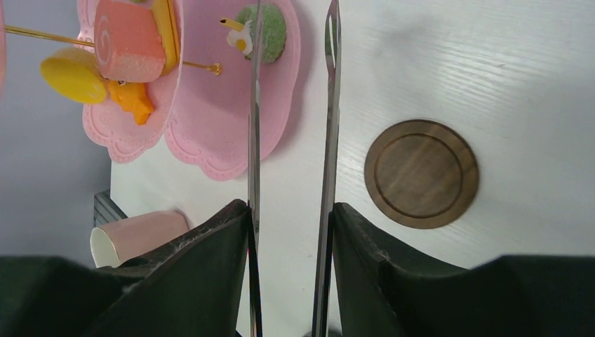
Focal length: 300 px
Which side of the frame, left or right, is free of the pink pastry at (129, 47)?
right
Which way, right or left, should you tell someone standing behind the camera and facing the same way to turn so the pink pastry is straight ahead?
left
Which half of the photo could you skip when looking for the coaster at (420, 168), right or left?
left
